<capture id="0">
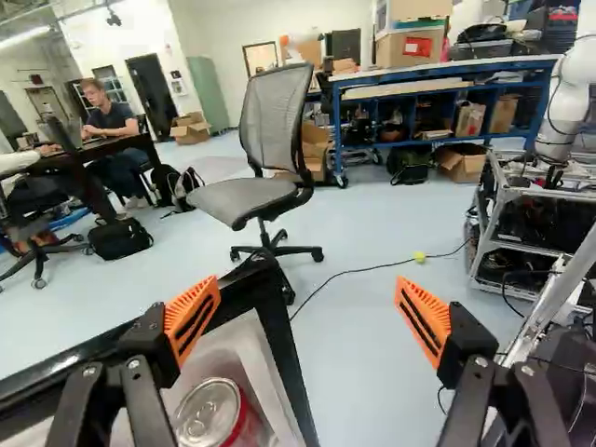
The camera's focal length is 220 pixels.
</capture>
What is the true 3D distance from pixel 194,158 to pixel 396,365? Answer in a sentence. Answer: Between pixel 194,158 and pixel 396,365, the distance is 15.1 feet.
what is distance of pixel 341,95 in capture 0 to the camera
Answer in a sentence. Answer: The depth of pixel 341,95 in capture 0 is 6.4 feet.
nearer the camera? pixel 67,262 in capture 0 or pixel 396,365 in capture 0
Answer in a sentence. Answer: In the comparison between pixel 67,262 in capture 0 and pixel 396,365 in capture 0, the closer to the camera is pixel 396,365 in capture 0.
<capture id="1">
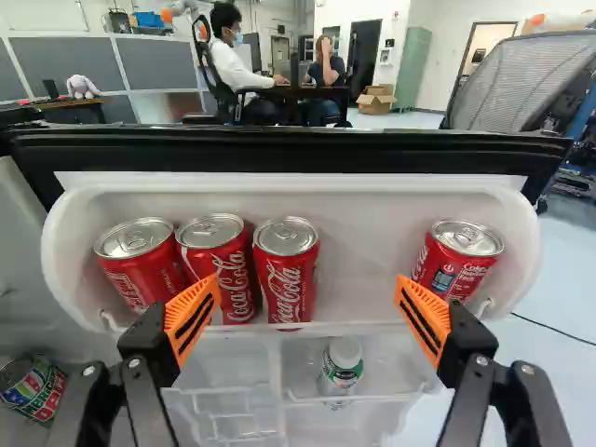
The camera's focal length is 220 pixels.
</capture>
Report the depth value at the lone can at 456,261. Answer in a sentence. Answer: The lone can at 456,261 is at a depth of 0.6 feet.
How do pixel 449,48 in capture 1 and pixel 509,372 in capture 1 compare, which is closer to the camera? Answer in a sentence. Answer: Depth-wise, of pixel 449,48 in capture 1 and pixel 509,372 in capture 1, the nearer is pixel 509,372 in capture 1.
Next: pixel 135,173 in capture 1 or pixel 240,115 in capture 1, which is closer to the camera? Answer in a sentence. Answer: Between pixel 135,173 in capture 1 and pixel 240,115 in capture 1, the one more in the foreground is pixel 135,173 in capture 1.
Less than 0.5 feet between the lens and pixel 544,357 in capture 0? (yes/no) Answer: no
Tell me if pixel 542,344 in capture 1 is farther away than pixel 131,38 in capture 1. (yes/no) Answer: no
